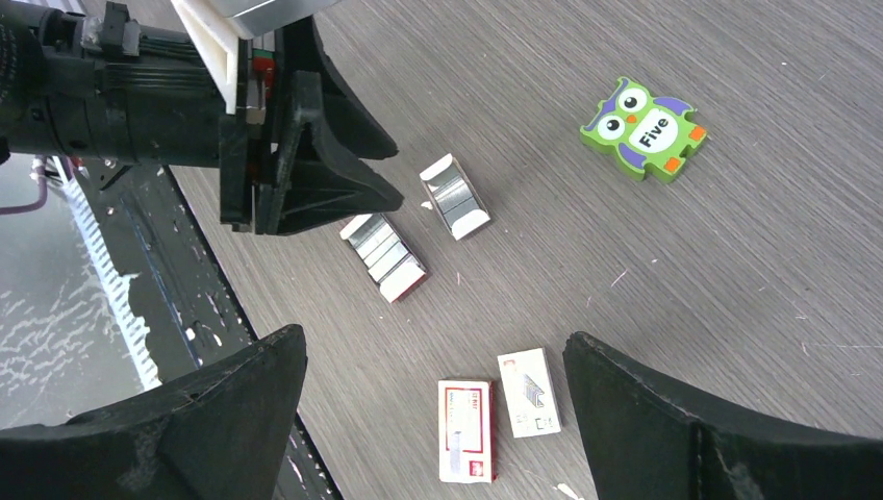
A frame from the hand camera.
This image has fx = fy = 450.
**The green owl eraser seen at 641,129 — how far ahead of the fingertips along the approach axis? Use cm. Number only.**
17.5

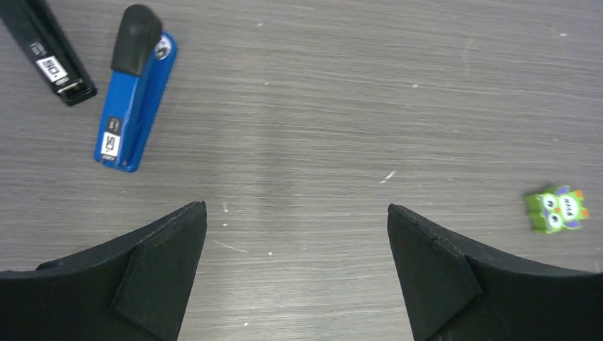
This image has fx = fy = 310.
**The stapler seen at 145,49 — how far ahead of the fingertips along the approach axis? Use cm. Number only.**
17.5

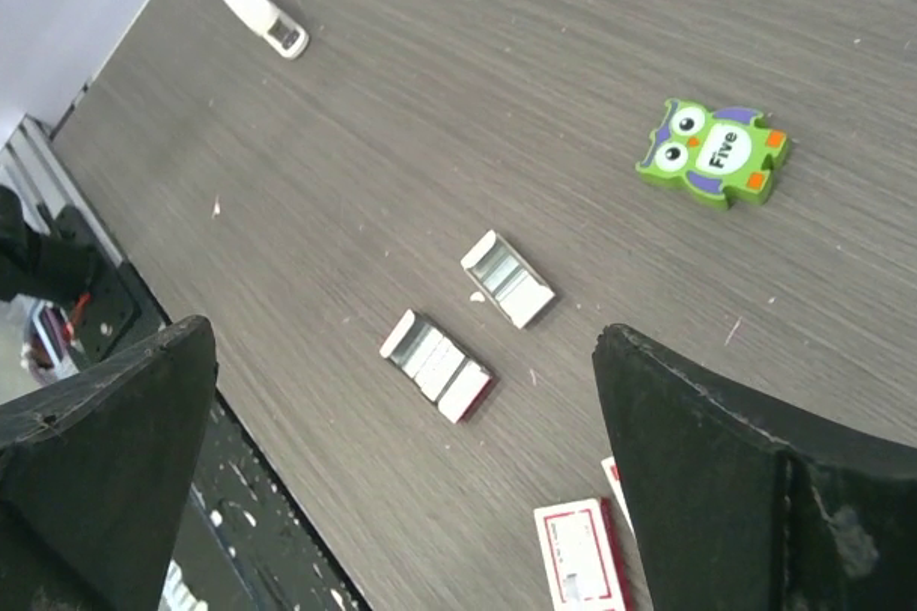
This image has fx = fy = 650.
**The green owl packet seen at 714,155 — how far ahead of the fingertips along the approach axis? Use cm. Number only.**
18.9

